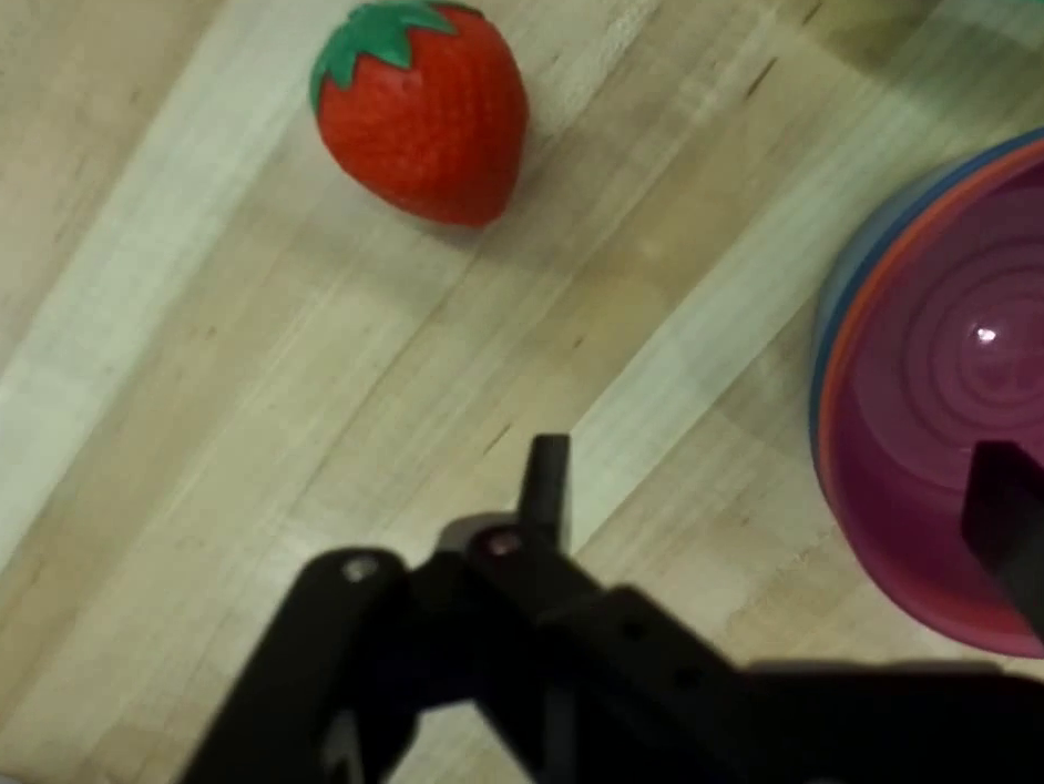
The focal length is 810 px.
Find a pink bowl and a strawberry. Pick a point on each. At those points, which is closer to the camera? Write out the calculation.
Pink bowl: pixel (1024, 306), depth: about 21.4 cm
Strawberry: pixel (430, 123), depth: about 16.3 cm
Compare the depths: 16.3 < 21.4
Closer: strawberry
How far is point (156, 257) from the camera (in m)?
0.212
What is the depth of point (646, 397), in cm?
23.2
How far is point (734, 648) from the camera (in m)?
0.267
